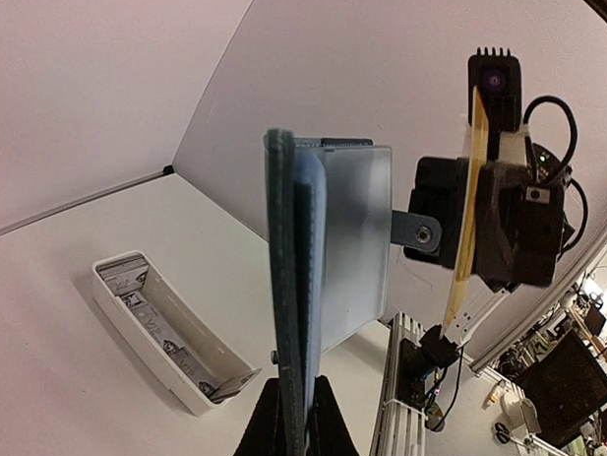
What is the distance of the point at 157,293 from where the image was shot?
1.595 feet

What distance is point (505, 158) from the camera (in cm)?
18.9

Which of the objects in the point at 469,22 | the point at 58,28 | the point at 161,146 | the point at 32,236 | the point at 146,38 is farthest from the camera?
the point at 161,146

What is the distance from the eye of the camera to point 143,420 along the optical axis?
345 millimetres

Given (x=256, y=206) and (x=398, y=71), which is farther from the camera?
(x=256, y=206)

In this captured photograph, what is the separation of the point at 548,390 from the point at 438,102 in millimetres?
1803

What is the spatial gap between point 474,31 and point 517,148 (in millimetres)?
592

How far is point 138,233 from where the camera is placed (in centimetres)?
60.7

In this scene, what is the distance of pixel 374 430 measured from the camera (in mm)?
525

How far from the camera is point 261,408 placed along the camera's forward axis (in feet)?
0.248

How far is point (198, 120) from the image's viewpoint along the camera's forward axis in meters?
0.832

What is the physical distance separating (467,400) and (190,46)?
1.067 meters

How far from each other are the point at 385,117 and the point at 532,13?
0.445 m

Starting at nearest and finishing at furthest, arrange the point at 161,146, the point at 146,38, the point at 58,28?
the point at 58,28, the point at 146,38, the point at 161,146

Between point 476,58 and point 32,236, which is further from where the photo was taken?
point 32,236

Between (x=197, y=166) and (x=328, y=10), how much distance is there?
52.6 cm

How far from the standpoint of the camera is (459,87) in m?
0.636

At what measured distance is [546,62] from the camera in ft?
1.811

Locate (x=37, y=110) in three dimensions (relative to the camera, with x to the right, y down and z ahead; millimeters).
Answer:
(-402, -175, 376)

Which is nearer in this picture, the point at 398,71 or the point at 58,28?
the point at 58,28

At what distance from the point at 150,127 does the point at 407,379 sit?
0.808m

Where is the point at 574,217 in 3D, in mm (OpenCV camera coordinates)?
(666, -22, 642)

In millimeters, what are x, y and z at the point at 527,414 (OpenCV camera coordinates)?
(622, 517, 690)
